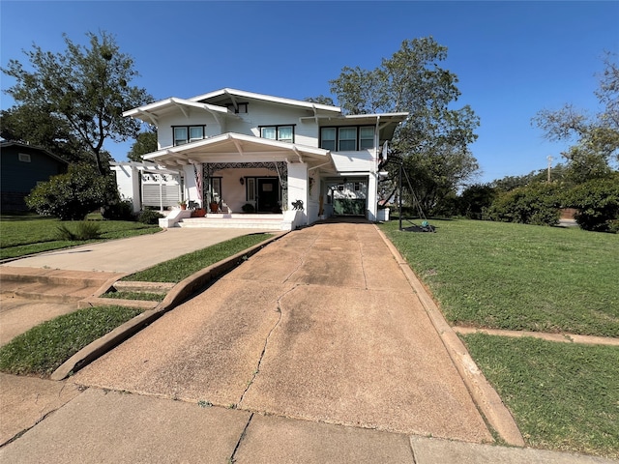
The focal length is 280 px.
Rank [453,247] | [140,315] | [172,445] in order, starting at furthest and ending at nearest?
[453,247] → [140,315] → [172,445]

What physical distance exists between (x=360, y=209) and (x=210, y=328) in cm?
2124

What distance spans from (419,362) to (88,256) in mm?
6997

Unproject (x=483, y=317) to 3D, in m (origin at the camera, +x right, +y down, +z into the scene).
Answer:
(2.05, 1.01, 3.33)

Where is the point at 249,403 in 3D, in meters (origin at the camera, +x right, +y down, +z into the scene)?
(-0.47, 1.33, 2.19)

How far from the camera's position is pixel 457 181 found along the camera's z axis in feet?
102

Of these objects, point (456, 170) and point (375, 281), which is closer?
point (375, 281)

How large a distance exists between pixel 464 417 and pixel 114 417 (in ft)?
8.41

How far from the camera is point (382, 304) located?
399 cm

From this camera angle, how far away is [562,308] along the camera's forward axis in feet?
11.5

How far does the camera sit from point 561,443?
5.79ft

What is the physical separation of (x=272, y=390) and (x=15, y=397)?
6.67ft

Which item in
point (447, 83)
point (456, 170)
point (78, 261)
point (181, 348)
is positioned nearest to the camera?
point (181, 348)

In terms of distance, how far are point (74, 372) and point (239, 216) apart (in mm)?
10972

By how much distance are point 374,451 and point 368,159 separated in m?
15.2

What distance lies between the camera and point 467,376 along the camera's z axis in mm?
2463

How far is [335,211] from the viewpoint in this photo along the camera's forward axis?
79.0 ft

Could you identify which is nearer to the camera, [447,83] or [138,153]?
[447,83]

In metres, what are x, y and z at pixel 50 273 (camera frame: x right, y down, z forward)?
(-4.53, 0.72, 4.93)

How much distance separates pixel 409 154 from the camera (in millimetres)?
22688

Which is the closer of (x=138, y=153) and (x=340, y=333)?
(x=340, y=333)

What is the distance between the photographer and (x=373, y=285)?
471 centimetres

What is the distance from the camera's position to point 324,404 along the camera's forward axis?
217 centimetres
